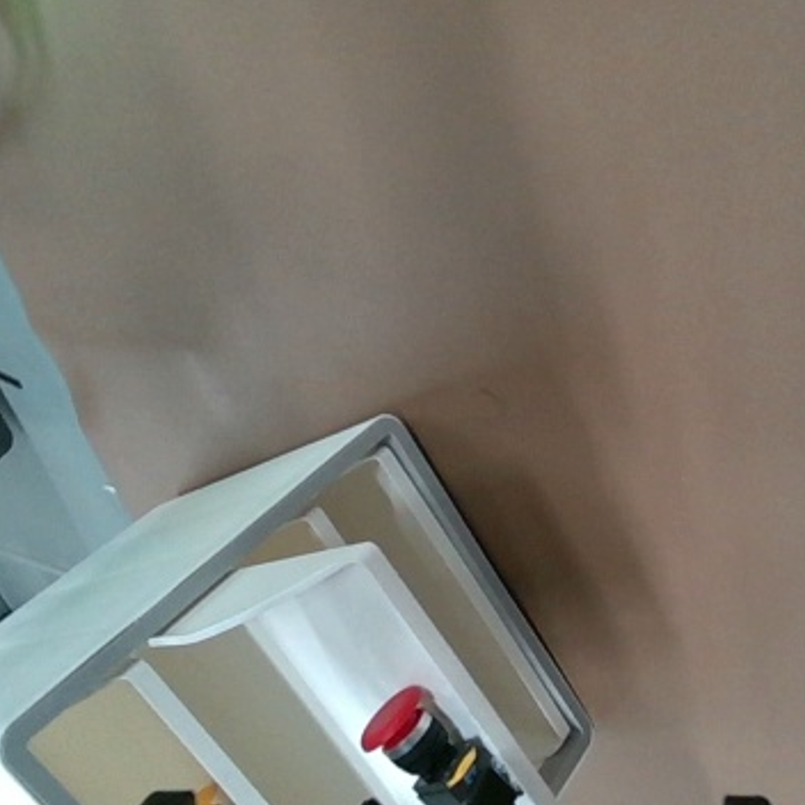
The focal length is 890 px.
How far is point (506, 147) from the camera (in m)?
0.41
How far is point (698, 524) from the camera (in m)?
0.48
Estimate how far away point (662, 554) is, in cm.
51.0
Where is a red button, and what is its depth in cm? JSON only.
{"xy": [387, 728], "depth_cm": 42.4}
